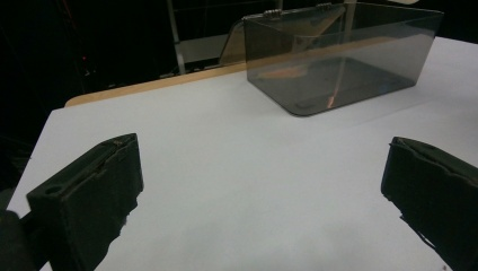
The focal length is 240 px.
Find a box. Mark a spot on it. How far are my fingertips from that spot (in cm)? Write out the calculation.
Where the fingertips would meet: at (261, 149), depth: about 11.2 cm
Box: at (334, 54), depth: about 27.2 cm
Forward = object depth - fingertip depth = 27.2 - 11.2 = 16.0 cm
Right of the fingertips: about 9.7 cm
Down from the fingertips: about -9.7 cm
Straight-line distance = sqrt(forward^2 + right^2 + down^2) = sqrt(16.0^2 + 9.7^2 + (-9.7)^2) = 21.1 cm
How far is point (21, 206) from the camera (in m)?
0.211
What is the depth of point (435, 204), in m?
0.071
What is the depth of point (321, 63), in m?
0.272
